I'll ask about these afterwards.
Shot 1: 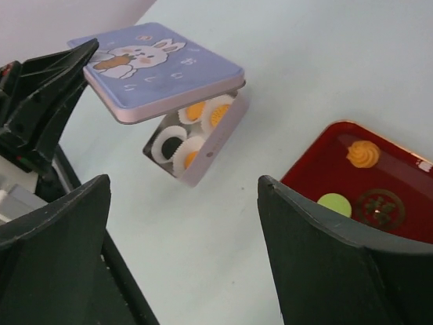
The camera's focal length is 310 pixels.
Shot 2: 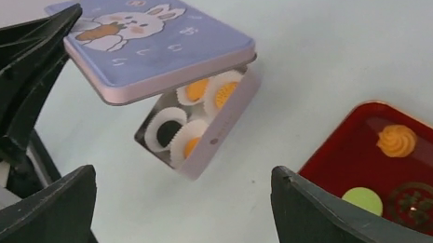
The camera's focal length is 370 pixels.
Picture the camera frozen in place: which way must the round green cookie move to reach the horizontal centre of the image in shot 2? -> Left.
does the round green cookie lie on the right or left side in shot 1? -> Right.
